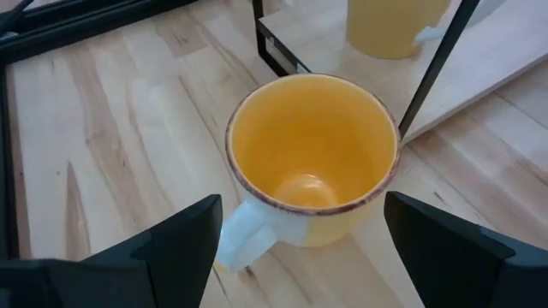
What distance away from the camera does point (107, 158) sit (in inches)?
10.11

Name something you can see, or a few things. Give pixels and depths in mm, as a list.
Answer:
- mug (312, 158): 198 mm

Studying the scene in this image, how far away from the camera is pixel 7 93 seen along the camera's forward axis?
305 mm

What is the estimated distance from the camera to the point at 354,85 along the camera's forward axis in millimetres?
150

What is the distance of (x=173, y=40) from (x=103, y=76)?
9.3 cm

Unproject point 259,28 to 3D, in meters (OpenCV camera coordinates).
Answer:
(-0.019, -0.138, 0.297)

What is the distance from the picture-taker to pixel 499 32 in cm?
25.9

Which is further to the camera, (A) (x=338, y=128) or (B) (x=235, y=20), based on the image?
(B) (x=235, y=20)

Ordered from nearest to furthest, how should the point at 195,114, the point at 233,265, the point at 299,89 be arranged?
the point at 233,265, the point at 299,89, the point at 195,114

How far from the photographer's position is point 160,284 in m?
0.063

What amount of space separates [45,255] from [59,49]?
0.269 meters

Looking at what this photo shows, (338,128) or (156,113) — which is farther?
(156,113)

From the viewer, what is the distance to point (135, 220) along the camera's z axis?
223 millimetres

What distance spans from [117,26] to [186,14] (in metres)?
0.090

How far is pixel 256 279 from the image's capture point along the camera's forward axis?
0.646 ft

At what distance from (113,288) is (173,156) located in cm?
22.0

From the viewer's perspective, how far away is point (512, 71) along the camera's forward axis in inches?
9.13

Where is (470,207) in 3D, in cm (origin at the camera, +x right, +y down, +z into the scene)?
(15.5, 4.0, 21.9)
